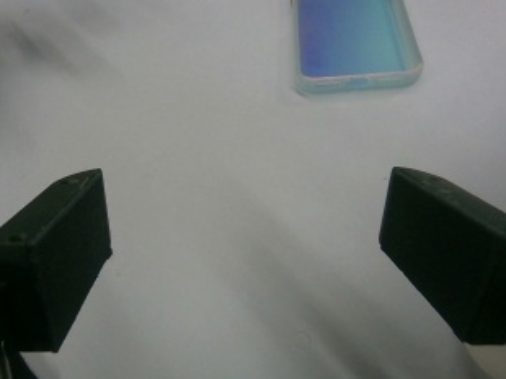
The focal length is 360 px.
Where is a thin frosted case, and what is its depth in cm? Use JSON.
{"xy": [358, 53], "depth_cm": 23.0}
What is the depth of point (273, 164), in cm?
19.6
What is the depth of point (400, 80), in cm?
21.0
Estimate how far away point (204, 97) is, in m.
0.238
